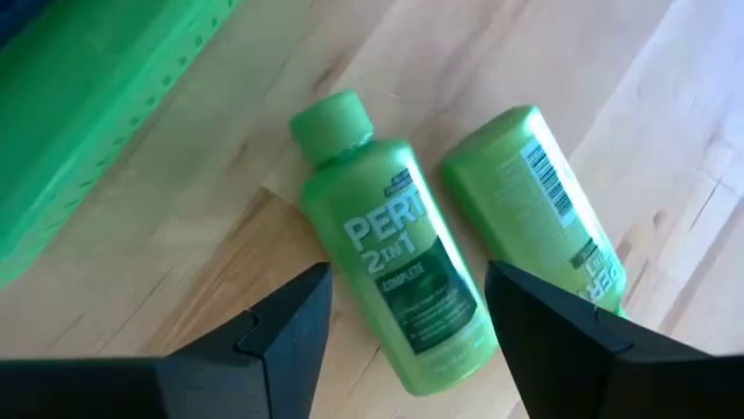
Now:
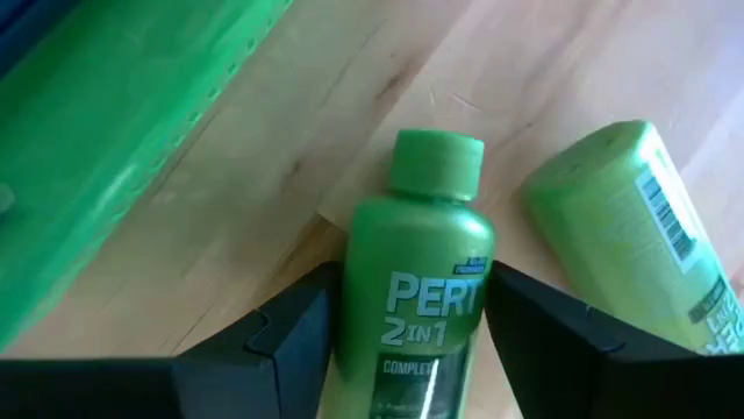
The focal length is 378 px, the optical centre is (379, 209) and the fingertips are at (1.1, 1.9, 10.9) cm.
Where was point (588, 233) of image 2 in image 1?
[488, 197]
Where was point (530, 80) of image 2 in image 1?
[444, 73]
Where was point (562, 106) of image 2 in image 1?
[471, 95]
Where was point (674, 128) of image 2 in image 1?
[561, 119]
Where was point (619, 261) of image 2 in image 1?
[511, 219]
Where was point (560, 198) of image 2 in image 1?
[461, 167]
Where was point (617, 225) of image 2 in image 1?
[507, 188]
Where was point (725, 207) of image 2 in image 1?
[610, 183]
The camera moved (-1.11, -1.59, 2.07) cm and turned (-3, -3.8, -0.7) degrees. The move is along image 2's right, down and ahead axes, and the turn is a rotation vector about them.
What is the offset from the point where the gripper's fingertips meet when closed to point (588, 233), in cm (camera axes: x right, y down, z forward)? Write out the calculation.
In image 1: (488, 197)
Lens distortion: small
With the camera's turn undone = (488, 197) rotated by (3, 3.8, 0.7) degrees = (516, 178)
Shift in x = 516 − 588 = -72 px
Pixels from centre = 516 − 379 = 137 px
Depth = (focal length × move right − pixels from centre × move ahead) / shift = (378 × (-1.11) − 137 × 2.07) / (-72) = (-419.58 − 283.59) / (-72) = -703.17 / (-72) = 9.8 cm
Right of the camera = (x − centre x) × depth / focal length = (588 − 379) × 9.8 / 378 = 5.4 cm
Down from the camera = (y − centre y) × depth / focal length = (233 − 209) × 9.8 / 378 = 0.6 cm
Offset = (right, down, depth) − fingertips = (5.4, 0.6, 9.8) − (1.1, 1.9, 10.9) = (4.3, -1.3, -1.1) cm
If I closed now, would that point be between the fingertips? maybe
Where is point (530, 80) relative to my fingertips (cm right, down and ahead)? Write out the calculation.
In image 1: (444, 73)
Lens distortion: small
With the camera's turn undone = (444, 73) rotated by (3, 3.8, 0.7) degrees = (474, 49)
Shift in x = 474 − 530 = -56 px
Pixels from centre = 474 − 379 = 95 px
Depth = (focal length × move right − pixels from centre × move ahead) / shift = (378 × (-1.11) − 95 × 2.07) / (-56) = (-419.58 − 196.65) / (-56) = -616.23 / (-56) = 11.0 cm
Right of the camera = (x − centre x) × depth / focal length = (530 − 379) × 11.0 / 378 = 4.4 cm
Down from the camera = (y − centre y) × depth / focal length = (80 − 209) × 11.0 / 378 = -3.8 cm
Offset = (right, down, depth) − fingertips = (4.4, -3.8, 11.0) − (1.1, 1.9, 10.9) = (3.3, -5.7, 0.1) cm
If I closed now, would that point be between the fingertips? no
